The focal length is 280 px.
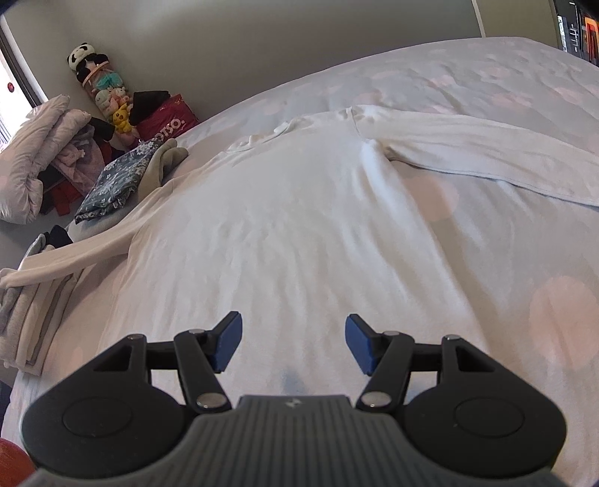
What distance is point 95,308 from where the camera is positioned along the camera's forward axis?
391 mm

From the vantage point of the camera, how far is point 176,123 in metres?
1.582

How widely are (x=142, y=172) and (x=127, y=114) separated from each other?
1.546 meters

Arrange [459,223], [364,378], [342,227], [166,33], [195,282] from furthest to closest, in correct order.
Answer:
[166,33] > [195,282] > [342,227] > [459,223] > [364,378]

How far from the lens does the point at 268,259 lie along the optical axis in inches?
11.25

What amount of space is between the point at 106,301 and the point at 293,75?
5.358 ft

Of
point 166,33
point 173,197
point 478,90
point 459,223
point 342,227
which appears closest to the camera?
point 459,223

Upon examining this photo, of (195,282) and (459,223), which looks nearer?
(459,223)

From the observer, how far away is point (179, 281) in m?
0.329

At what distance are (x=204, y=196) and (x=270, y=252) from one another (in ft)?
0.759

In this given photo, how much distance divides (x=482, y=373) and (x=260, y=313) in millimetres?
204

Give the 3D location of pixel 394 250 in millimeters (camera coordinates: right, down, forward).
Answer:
(85, -2, 232)

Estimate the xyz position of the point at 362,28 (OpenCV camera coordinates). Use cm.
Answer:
(38.7, -129.7, 120.6)

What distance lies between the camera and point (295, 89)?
75.4 centimetres

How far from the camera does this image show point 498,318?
15.3 cm

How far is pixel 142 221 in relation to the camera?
0.465 m

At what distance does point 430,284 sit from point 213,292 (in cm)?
21.2

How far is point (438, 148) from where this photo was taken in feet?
0.934

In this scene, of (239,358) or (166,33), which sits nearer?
(239,358)

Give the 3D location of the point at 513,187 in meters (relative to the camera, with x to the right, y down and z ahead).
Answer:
(0.218, -0.064, 0.213)

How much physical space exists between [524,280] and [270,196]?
30.6cm

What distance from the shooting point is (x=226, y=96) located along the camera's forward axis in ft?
5.276

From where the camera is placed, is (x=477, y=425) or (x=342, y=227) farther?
(x=342, y=227)
